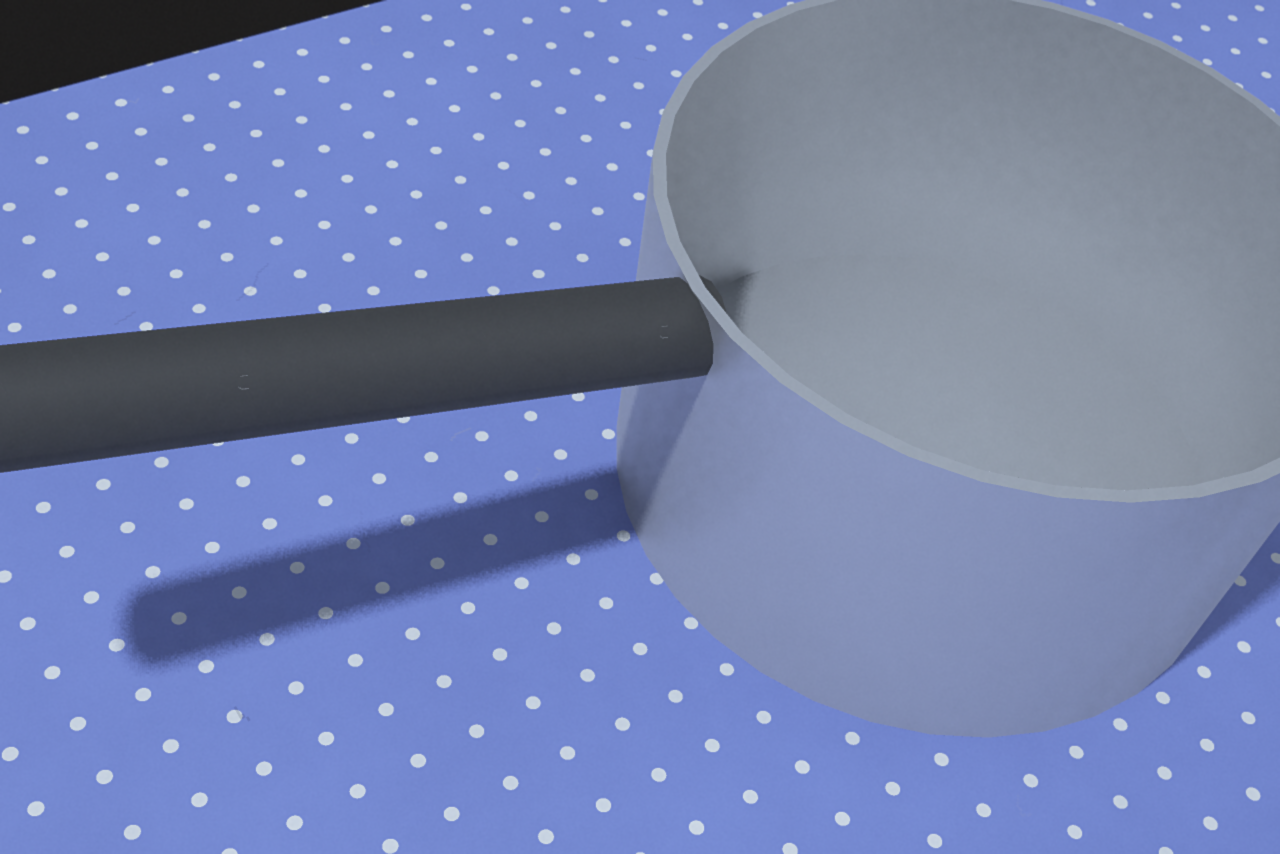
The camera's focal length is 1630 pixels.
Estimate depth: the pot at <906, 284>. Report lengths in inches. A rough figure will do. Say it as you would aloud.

Nineteen inches

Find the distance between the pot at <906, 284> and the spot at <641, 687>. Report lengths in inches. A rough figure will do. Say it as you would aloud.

Six inches

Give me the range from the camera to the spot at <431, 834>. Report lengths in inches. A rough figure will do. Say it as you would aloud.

Fourteen inches

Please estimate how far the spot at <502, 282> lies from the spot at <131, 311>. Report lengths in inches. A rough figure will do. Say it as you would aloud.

Four inches

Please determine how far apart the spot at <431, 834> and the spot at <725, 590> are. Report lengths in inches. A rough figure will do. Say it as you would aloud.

Three inches

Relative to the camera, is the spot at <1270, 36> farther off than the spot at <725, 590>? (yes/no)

Yes

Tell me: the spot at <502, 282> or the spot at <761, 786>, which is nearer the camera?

The spot at <761, 786>

